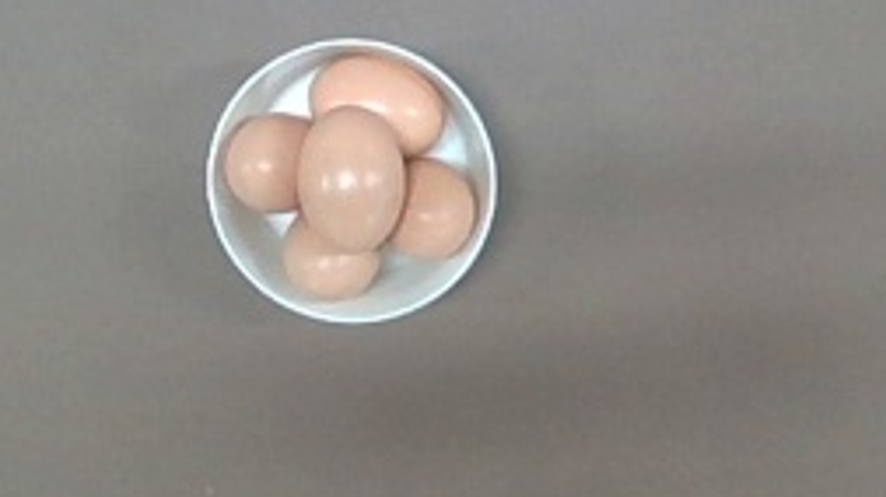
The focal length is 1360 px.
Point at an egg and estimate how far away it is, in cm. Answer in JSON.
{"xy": [379, 85], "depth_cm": 55.1}
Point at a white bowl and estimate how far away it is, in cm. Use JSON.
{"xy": [411, 281], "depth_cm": 56.9}
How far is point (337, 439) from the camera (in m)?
0.63
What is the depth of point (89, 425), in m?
0.63
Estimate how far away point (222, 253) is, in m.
0.61
